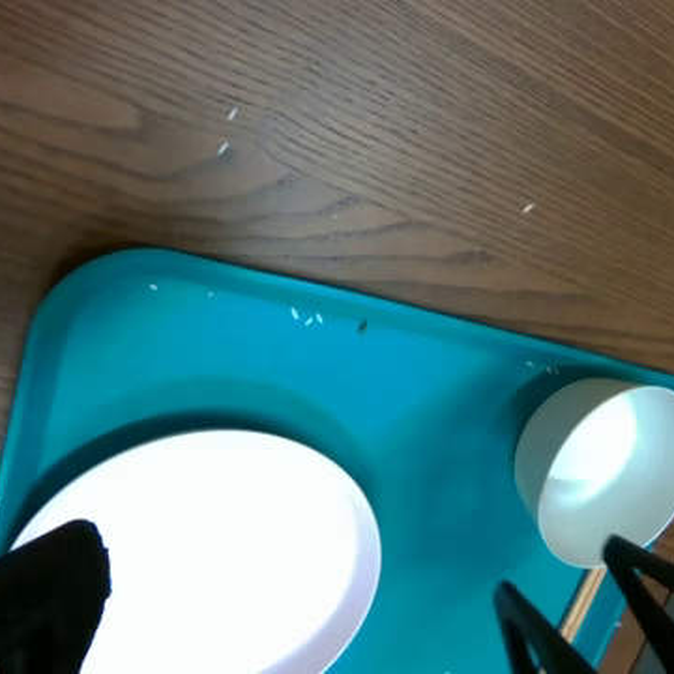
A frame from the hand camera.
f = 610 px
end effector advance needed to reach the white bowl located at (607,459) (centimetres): 25
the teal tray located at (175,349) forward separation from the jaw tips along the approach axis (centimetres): 18
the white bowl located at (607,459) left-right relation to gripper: right
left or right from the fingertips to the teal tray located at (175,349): left
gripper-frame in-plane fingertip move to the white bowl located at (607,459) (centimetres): right: 14, then down: 17
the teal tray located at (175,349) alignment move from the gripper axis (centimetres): left: 10, then down: 5
